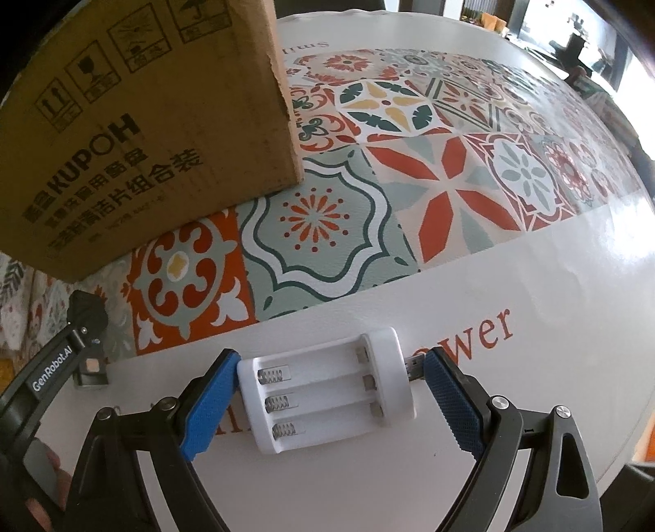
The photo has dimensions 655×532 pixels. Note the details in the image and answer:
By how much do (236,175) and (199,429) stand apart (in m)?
0.12

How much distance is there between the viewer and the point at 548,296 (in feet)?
0.41

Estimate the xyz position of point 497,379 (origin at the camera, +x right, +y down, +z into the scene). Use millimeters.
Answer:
(95, 56, 113)

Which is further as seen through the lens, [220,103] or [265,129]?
[265,129]

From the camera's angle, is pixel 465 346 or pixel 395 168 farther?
pixel 395 168

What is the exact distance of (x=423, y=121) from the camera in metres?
0.17

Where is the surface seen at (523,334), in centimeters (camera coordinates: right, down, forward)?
(11.7, 3.2, 11.9)

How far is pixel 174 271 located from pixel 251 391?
9.3 cm

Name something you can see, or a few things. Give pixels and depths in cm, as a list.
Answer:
- white battery charger (328, 395): 10.5 cm
- desk (532, 389): 10.9 cm

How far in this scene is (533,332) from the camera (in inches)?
4.67

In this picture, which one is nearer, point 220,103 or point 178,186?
point 220,103

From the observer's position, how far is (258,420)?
3.84 inches

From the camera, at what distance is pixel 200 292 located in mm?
134

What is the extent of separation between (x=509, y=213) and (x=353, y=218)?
0.371 ft

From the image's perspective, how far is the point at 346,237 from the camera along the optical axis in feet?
0.46

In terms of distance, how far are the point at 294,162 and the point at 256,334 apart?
0.10 meters

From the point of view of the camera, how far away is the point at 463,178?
15.0 cm

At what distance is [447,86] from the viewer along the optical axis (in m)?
0.19
